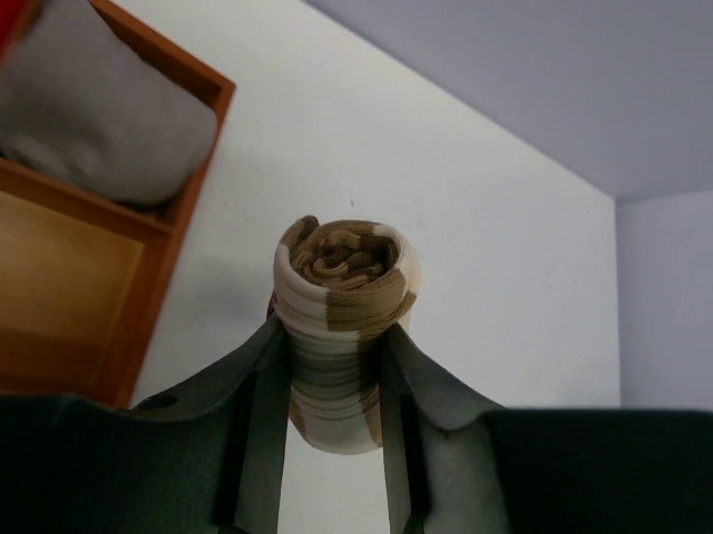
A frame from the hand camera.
Operator: Is the camera closer to the rolled brown-and-tan sock at 343,260 than to the compartment tray at 184,223? True or false?
Robot: True.
Operator: depth from camera for the spot at pixel 210,45
I need it in millimetres.
Robot: About 271 mm.
Operator: Give me the range from the camera to the spot at pixel 340,273. I need it in millimetres.
Robot: About 127 mm.
Operator: Tell me how far into the scene the spot at pixel 296,236 sits, measured from the camera. I need it in millimetres.
Robot: About 132 mm.
Operator: how far the spot at pixel 340,273 from the compartment tray at 184,223
I need it in millimetres.
Robot: About 121 mm.
Operator: From this vantage point, how far off is the spot at pixel 655,485? I need it in millimetres.
Robot: About 30 mm.
Operator: What's the z-distance of the spot at pixel 407,137 from the camera? I need it in millimetres.
Robot: About 389 mm.
Operator: Has the spot at pixel 273,426 got more than 180 mm of space between it and the camera? True or false?
Robot: False.
